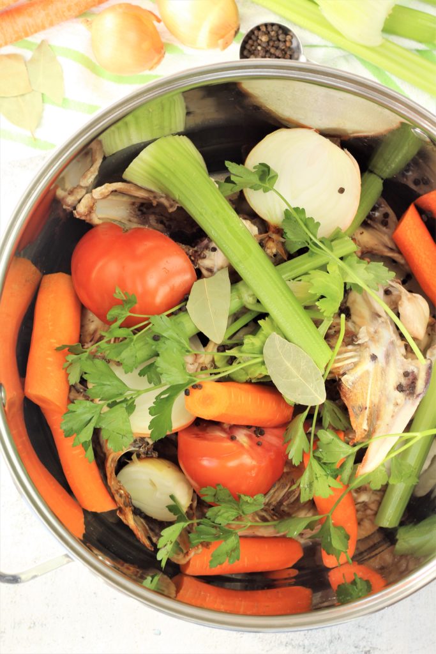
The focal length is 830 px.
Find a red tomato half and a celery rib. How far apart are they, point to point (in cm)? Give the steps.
Red tomato half: pixel (130, 271), depth ≈ 48.6 cm
Celery rib: pixel (226, 234), depth ≈ 49.1 cm
Gap across the image ≈ 6.1 cm
Depth gap = 49.1 - 48.6 = 0.5 cm
Distance = √(gap across the image² + depth gap²) = √(6.1² + 0.5²) = 6.1 cm
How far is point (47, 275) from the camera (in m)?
0.51
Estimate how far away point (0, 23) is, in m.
0.58
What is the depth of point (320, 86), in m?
0.49
